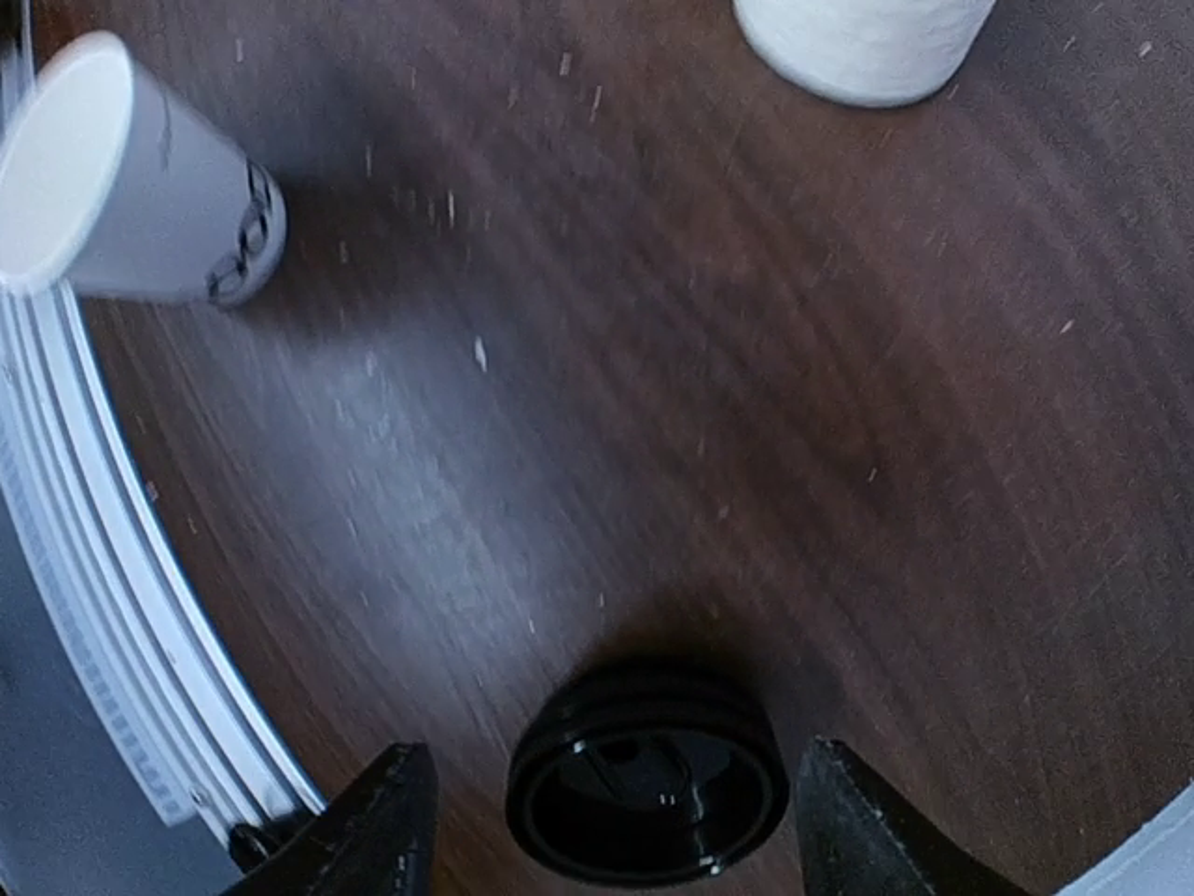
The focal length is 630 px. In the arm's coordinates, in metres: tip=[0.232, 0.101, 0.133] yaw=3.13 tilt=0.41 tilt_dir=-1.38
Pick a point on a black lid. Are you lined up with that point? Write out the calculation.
Black lid: pixel (648, 783)
Going straight down, the gripper lands at: (647, 589)
Error right in the picture ≈ 0.001 m
Error up in the picture ≈ -0.072 m
Picture right, in the arm's axes = (cos(yaw), sin(yaw)) = (cos(3.13), sin(3.13)) = (-1.000, 0.012)
Picture up, in the arm's axes = (-sin(yaw), cos(yaw)) = (-0.012, -1.000)
Move = error right · picture right + error up · picture up = 0.001 · (-1.000, 0.012) + (-0.072) · (-0.012, -1.000) = (0.000, 0.072) m
Goal = tip + move = (0.232, 0.101) + (0.000, 0.072) = (0.232, 0.173) m
Length of the move = √(0.000² + 0.072²) = 0.072 m
Lined up (within 0.02 m)? 0.072 ≥ 0.02, so no
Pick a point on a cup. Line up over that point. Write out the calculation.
Cup: pixel (851, 51)
Going straight down, the gripper lands at: (647, 589)
Error right in the picture ≈ 0.080 m
Error up in the picture ≈ 0.189 m
Picture right, in the arm's axes = (cos(yaw), sin(yaw)) = (cos(3.13), sin(3.13)) = (-1.000, 0.012)
Picture up, in the arm's axes = (-sin(yaw), cos(yaw)) = (-0.012, -1.000)
Move = error right · picture right + error up · picture up = 0.080 · (-1.000, 0.012) + 0.189 · (-0.012, -1.000) = (-0.082, -0.188) m
Goal = tip + move = (0.232, 0.101) + (-0.082, -0.188) = (0.150, -0.087) m
Length of the move = √((-0.082)² + (-0.188)²) = 0.205 m
Lined up before moving (within 0.02 m)? 0.205 ≥ 0.02, so no
